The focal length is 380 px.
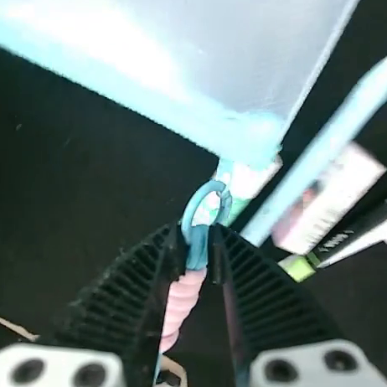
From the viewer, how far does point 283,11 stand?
0.502ft

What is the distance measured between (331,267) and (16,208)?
182 mm

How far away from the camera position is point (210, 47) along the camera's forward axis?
0.539 ft

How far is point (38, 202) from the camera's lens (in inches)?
8.59

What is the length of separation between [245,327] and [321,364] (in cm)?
1.9

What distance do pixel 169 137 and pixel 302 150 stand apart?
0.217ft

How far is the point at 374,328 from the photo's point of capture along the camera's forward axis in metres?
0.239

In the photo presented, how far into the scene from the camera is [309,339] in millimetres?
84

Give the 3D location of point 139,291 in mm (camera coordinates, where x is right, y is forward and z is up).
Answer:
(-14, 99, -25)

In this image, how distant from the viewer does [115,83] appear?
0.178 meters

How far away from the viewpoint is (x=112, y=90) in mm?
180

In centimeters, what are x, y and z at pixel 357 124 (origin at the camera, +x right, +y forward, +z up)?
(7.5, 17.0, 3.2)

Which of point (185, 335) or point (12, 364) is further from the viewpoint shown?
point (185, 335)

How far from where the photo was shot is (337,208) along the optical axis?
18.6cm

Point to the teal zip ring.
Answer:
(207, 210)

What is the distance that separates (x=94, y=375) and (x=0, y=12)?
160 mm

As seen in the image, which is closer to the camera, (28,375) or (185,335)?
(28,375)

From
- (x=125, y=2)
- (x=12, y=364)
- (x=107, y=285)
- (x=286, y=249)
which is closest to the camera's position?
(x=12, y=364)
